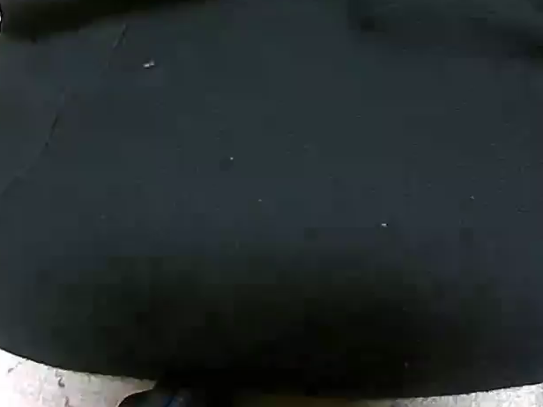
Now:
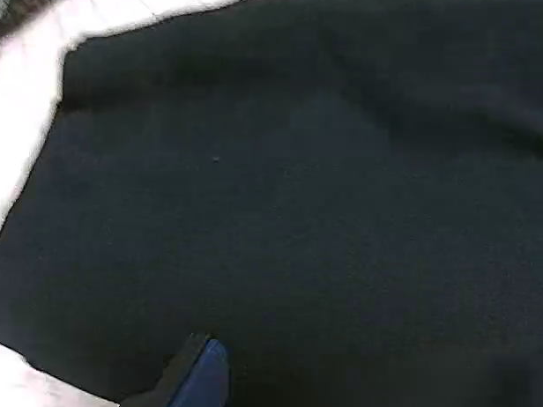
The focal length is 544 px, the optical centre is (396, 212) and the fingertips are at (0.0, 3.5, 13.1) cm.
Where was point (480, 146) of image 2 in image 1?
[487, 54]
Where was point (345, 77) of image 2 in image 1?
out of view
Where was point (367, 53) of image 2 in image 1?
out of view
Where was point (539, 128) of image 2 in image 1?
out of view
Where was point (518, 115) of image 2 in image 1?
[534, 16]
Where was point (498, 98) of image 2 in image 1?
out of view
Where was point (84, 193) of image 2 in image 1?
[22, 119]
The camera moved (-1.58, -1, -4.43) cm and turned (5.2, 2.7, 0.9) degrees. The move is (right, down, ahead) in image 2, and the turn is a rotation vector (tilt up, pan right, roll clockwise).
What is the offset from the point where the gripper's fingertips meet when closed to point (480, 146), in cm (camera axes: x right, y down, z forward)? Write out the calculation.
Match in image 1: (487, 54)
Lens distortion: too large to triangulate
Depth by eye ≈ 21.9 cm
Right of the camera = (x - centre x) * depth / focal length = (480 - 396) * 21.9 / 544 = 3.4 cm
Down from the camera = (y - centre y) * depth / focal length = (146 - 212) * 21.9 / 544 = -2.7 cm
Offset = (right, down, depth) - fingertips = (3.4, -2.7, 21.9) - (0.0, 3.5, 13.1) = (3.4, -6.2, 8.8) cm
Would the fingertips close on that exact spot? no
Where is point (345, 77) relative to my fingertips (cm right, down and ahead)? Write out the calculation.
Match in image 1: out of view, so can't triangulate
Depth by eye ≈ 24.1 cm
Right of the camera = (x - centre x) * depth / focal length = (345 - 396) * 24.1 / 544 = -2.3 cm
Down from the camera = (y - centre y) * depth / focal length = (77 - 212) * 24.1 / 544 = -6.0 cm
Offset = (right, down, depth) - fingertips = (-2.3, -6.0, 24.1) - (0.0, 3.5, 13.1) = (-2.3, -9.5, 11.0) cm
Would the fingertips close on that exact spot? no
